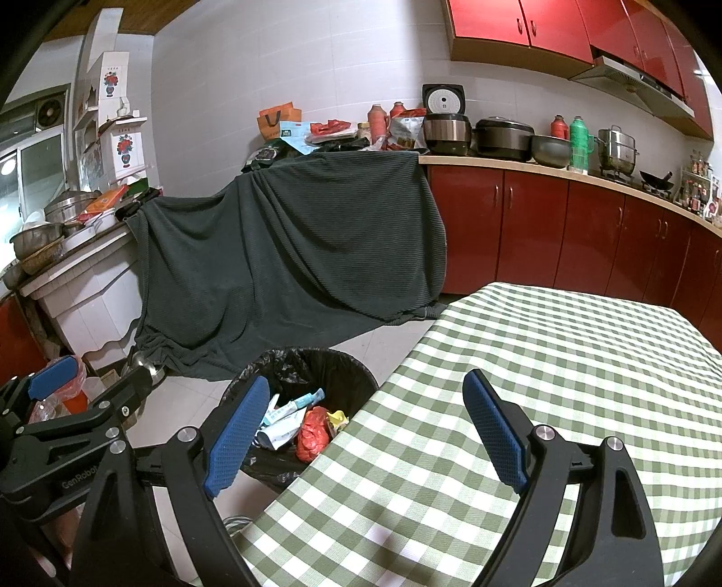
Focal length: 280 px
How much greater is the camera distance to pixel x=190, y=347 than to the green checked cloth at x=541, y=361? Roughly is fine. about 97 cm
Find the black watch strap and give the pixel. not in this picture
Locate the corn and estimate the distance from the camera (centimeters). not in this picture
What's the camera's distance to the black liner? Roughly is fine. about 42 cm
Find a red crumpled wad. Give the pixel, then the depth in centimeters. x=313, y=433, 35 cm
